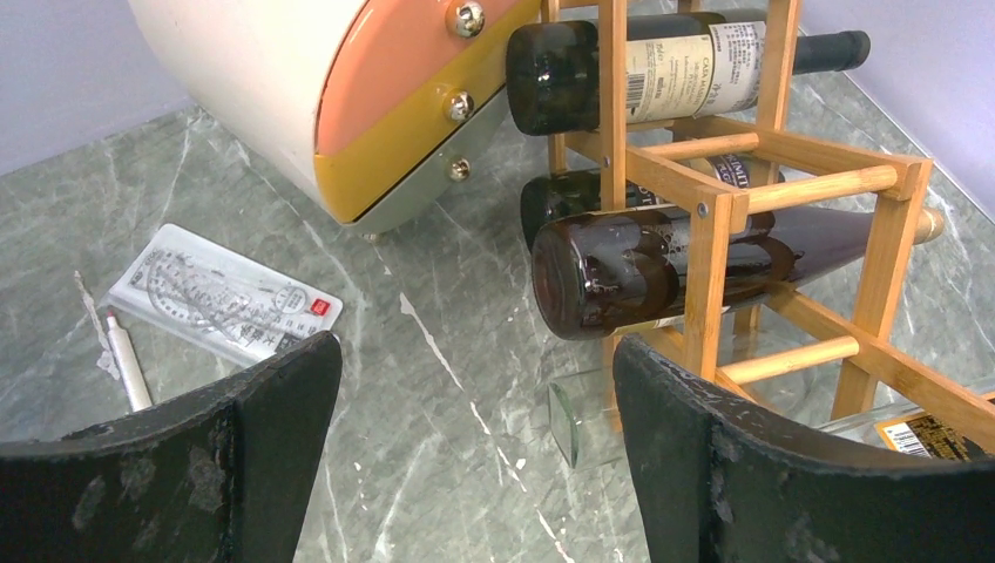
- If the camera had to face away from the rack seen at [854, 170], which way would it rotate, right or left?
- Left.
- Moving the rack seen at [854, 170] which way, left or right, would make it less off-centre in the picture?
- Left.
